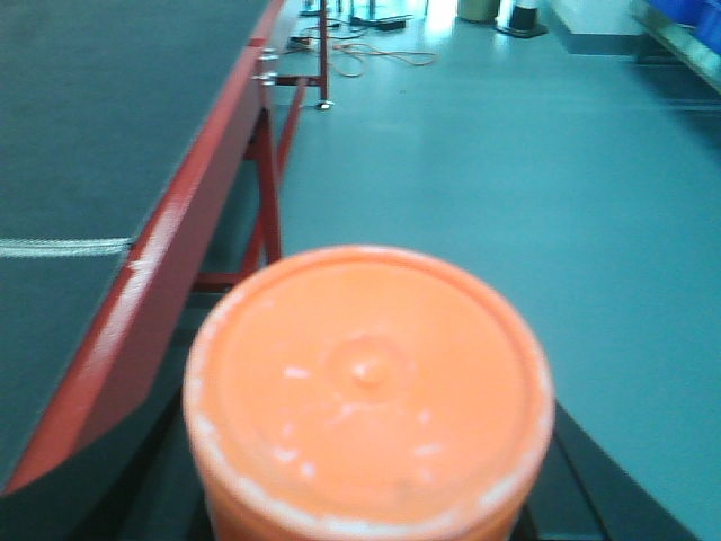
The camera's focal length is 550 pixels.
I want to know how far the surface at (524, 136) is from the surface at (695, 487). Use inches.
Answer: ~60.4 inches
please estimate depth for the surface at (693, 256)
Use inches.
Answer: ~69.8 inches
How far does the surface at (651, 173) sit from the surface at (693, 256), in inches?
Answer: ~19.3 inches
Now determine: the surface at (56, 122) or the surface at (524, 136), which is farther from the camera?
Answer: the surface at (524, 136)
Looking at this photo, what's the depth of the surface at (695, 487), in inches?
Answer: ~46.6 inches
distance from camera to the surface at (147, 174), in inches?
Answer: ~28.0 inches
